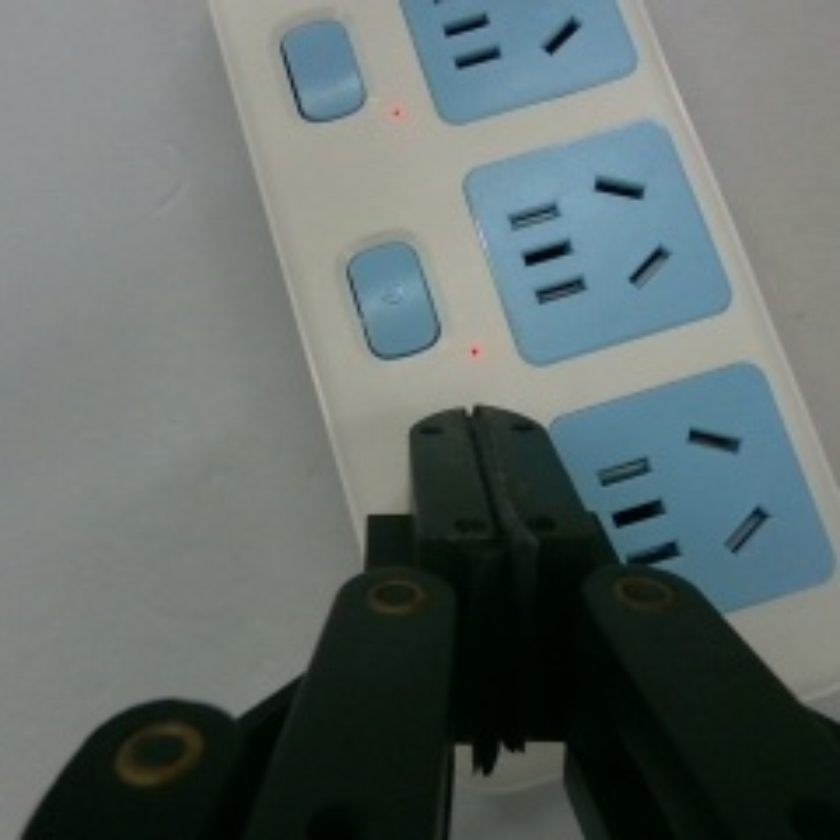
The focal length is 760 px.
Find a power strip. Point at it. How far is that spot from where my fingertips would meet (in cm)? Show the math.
Where the fingertips would meet: pixel (474, 470), depth ≈ 11.4 cm
Power strip: pixel (596, 246), depth ≈ 12.0 cm
Ahead = object depth - fingertip depth = 12.0 - 11.4 = 0.6 cm
Right of the fingertips ≈ 2.0 cm
Down from the fingertips ≈ -3.5 cm
Total distance = sqrt(ahead^2 + right^2 + down^2) = sqrt(0.6^2 + 2.0^2 + (-3.5)^2) = 4.1 cm
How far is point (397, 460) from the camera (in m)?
0.11
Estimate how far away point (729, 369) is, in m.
0.12
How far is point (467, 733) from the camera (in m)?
0.08
